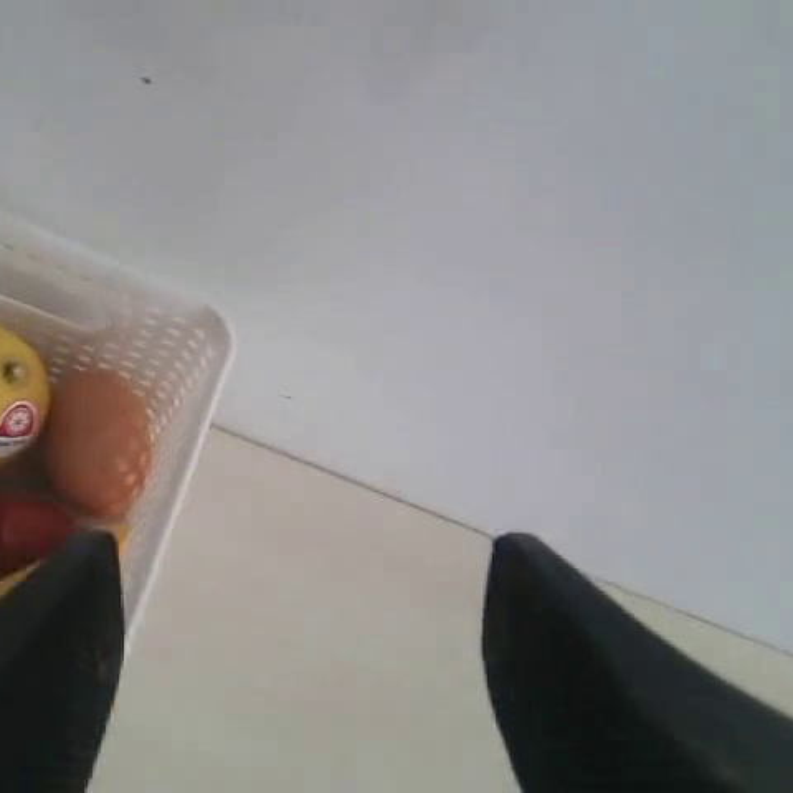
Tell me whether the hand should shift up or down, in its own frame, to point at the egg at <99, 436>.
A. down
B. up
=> A
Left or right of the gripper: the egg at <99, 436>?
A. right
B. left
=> B
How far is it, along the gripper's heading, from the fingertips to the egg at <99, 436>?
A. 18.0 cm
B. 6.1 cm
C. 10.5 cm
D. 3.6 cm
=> A
